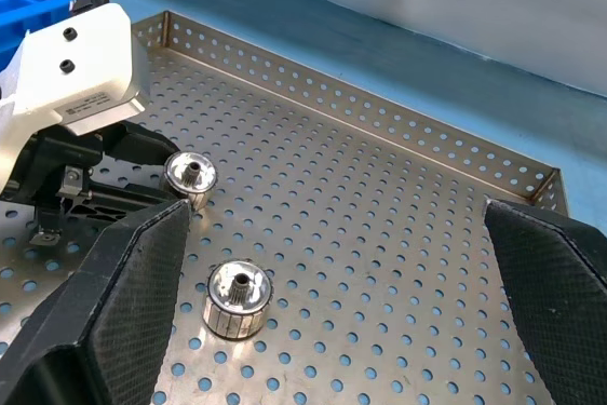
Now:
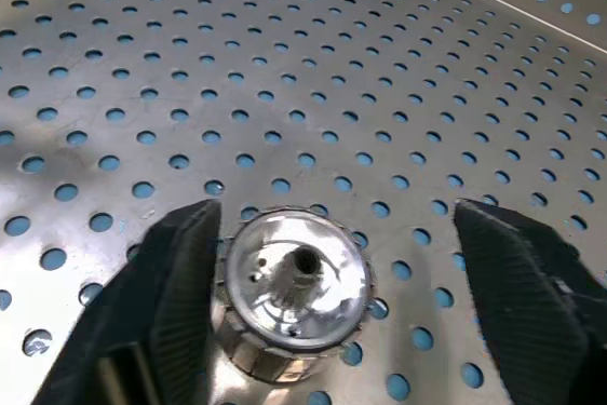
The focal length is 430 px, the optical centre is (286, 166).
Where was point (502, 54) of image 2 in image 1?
[342, 159]
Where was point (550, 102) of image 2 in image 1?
[370, 184]
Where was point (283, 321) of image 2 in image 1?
[239, 305]
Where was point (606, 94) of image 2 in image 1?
[401, 176]
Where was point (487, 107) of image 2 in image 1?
[334, 193]
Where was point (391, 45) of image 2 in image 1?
[277, 162]
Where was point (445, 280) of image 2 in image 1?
[315, 287]
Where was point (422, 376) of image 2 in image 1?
[306, 332]
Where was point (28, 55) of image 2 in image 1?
hidden
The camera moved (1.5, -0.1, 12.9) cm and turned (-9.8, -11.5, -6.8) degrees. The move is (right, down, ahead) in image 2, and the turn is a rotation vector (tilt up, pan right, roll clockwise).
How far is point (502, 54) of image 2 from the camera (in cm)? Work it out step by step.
Same point in image 1: (342, 159)
Lens distortion: small
With the camera's turn undone = (342, 159) rotated by (9.8, 11.5, 6.8) degrees = (440, 95)
Disparity in x = 440 - 502 = -62 px
Pixels from centre = 440 - 286 = 154 px
Depth = (focal length × move right - pixels from centre × move ahead) / disparity = (430 × 1.5 - 154 × 12.9) / (-62) = (645 - 1986.6) / (-62) = -1341.6 / (-62) = 21.6 cm
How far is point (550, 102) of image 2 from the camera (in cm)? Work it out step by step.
Same point in image 1: (370, 184)
Lens distortion: small
With the camera's turn undone = (370, 184) rotated by (9.8, 11.5, 6.8) degrees = (467, 125)
Disparity in x = 467 - 550 = -83 px
Pixels from centre = 467 - 286 = 181 px
Depth = (focal length × move right - pixels from centre × move ahead) / disparity = (430 × 1.5 - 181 × 12.9) / (-83) = (645 - 2334.9) / (-83) = -1689.9 / (-83) = 20.4 cm
